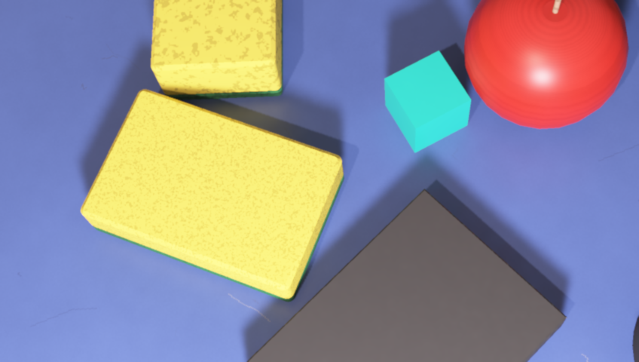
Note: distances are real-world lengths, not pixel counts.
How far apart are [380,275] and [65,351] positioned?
0.157m

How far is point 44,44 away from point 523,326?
0.294 metres

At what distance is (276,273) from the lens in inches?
18.75

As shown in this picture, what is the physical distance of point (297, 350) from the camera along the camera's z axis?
0.468 meters

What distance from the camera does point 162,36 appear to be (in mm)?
512

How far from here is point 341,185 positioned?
0.515 metres

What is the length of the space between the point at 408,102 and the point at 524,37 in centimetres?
6.6

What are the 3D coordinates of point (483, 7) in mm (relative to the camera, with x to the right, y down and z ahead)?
(77, -81, 483)

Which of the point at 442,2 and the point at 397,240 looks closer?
the point at 397,240

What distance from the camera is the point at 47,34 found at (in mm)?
560

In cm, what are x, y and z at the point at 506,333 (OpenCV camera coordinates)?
(8.4, 6.9, 46.4)

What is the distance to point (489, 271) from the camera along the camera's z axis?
0.475 meters

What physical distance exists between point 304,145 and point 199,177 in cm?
5.3

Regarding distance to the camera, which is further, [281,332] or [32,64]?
[32,64]

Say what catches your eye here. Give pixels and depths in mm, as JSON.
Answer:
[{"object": "sponge", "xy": [215, 194], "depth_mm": 492}]

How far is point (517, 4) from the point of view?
1.536ft

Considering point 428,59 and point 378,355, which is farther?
point 428,59

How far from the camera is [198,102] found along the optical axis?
53.9 cm
